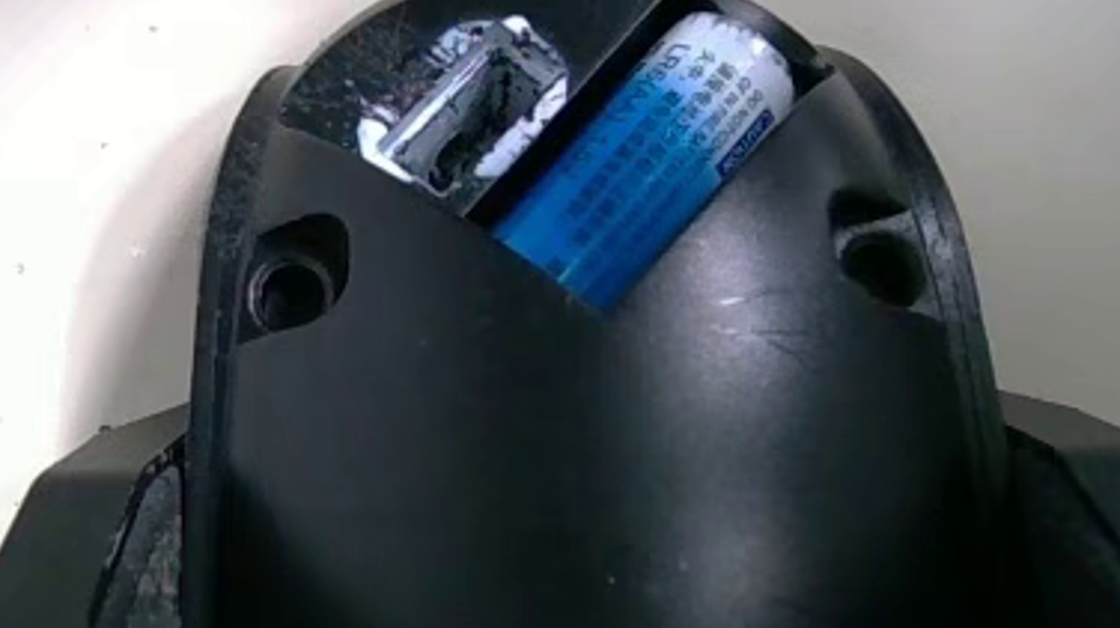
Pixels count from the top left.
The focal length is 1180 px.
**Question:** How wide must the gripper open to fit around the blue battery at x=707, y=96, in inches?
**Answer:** Around 0.4 inches, I'd say.

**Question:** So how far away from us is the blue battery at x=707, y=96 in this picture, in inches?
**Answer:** About 3.5 inches from the camera.

